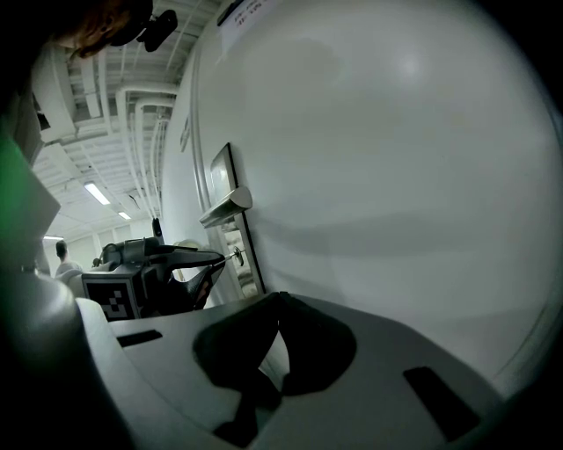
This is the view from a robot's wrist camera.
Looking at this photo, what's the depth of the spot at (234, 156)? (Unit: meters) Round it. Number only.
0.20
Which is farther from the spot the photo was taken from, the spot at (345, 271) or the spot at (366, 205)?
spot at (345, 271)
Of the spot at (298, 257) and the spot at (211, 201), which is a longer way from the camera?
spot at (211, 201)
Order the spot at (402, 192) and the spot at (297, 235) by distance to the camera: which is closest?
spot at (402, 192)
